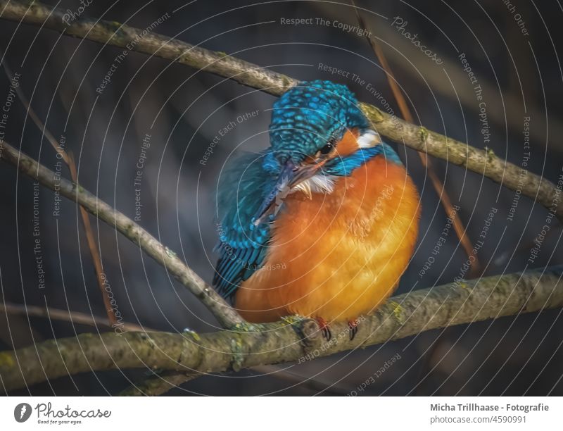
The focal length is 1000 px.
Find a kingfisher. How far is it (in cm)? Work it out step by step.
Pixel: (314, 215)
Opposite edges: (293, 313), (342, 84)
Size in pixels = √((342 - 293)² + (313 - 84)²) = 234 px
Actual size ≈ 9.3 cm
Distance = focal length · actual size / size in pixels = 1000 · 9.3 / 234 = 39.7 cm
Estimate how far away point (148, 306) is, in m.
0.400
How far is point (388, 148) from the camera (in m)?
0.415
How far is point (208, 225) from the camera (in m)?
0.405
